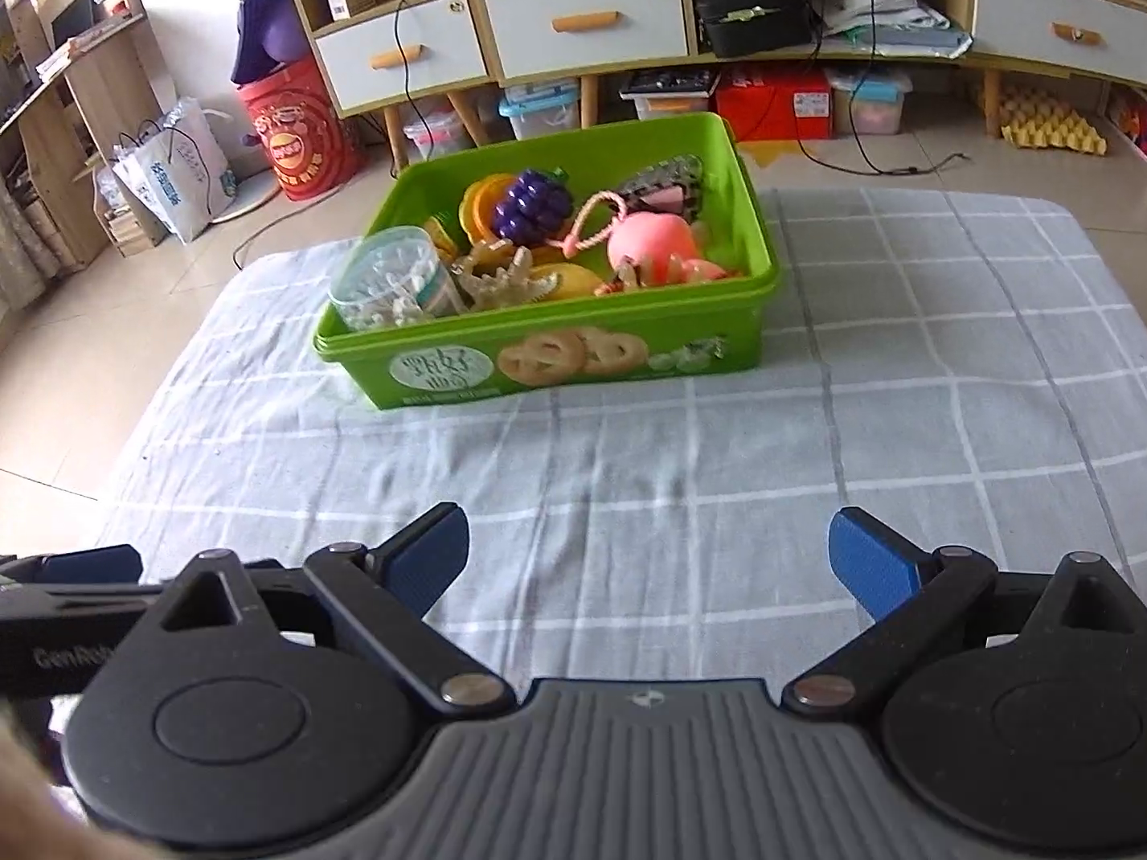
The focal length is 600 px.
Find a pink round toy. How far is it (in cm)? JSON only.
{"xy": [641, 237], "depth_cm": 33.5}
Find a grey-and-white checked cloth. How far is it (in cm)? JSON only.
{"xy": [649, 524], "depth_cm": 27.0}
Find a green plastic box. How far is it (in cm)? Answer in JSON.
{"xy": [667, 332], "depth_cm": 29.8}
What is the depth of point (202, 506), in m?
0.310
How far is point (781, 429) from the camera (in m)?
0.294
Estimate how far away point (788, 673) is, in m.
0.214
